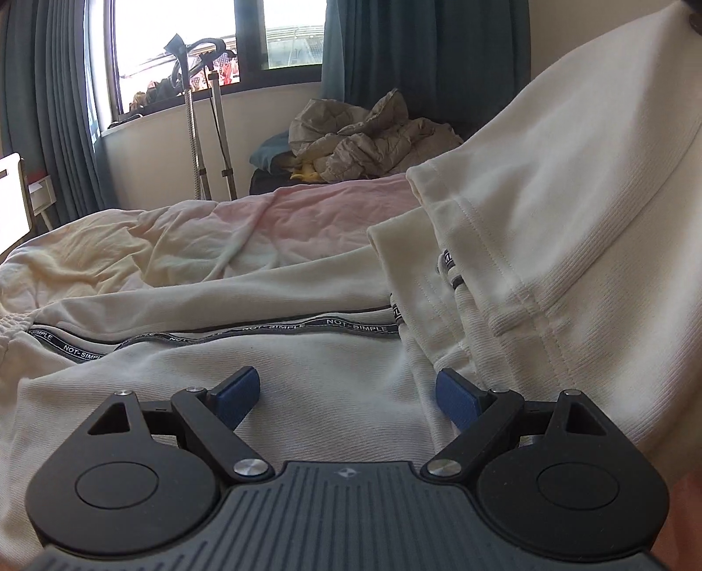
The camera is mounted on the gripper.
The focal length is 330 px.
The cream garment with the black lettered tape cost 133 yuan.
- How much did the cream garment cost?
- 133 yuan
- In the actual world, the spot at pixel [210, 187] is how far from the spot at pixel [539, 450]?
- 1591mm
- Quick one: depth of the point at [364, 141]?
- 1083mm
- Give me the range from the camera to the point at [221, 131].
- 1085mm
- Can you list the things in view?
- I can see a cream garment, a pastel bed cover, a heap of beige fabric, metal poles, teal curtains, a window and my own gripper.
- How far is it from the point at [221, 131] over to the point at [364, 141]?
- 546mm
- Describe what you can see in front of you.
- A cream garment with black lettered tape along its seams is spread on a bed, and part of it is raised up on the right. Behind it are a bed cover in soft pink, yellow and white, a heap of crumpled beige fabric and a pair of upright metal poles. Dark teal curtains hang on either side of a window at the back.
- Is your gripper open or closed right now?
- It's open.
